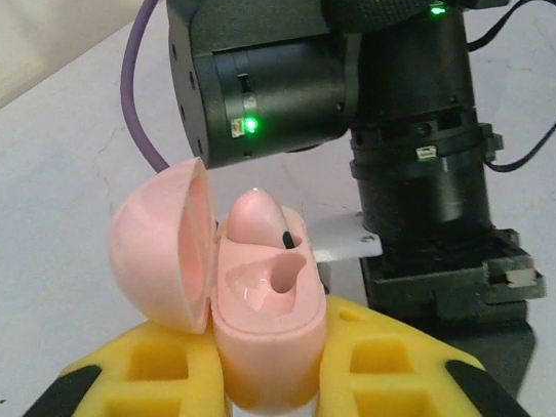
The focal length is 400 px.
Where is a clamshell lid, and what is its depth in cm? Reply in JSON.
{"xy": [159, 243], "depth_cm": 6.2}
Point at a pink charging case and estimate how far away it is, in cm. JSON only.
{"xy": [269, 320], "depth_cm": 6.6}
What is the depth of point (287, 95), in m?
0.14
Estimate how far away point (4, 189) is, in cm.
42.4
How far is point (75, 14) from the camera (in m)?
0.67
